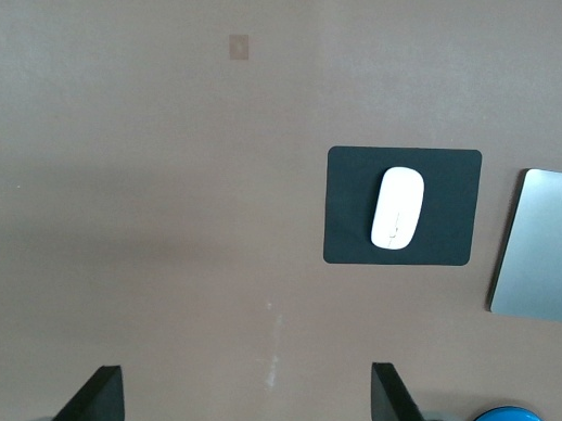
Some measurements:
**The white mouse sits on which side of the fingers, left or right?**
Right

**End effector frame, image vertical: up or down toward the white mouse?**
Up

**What forward advance puts the fingertips level with the white mouse? Measure in cm.**
39.4 centimetres

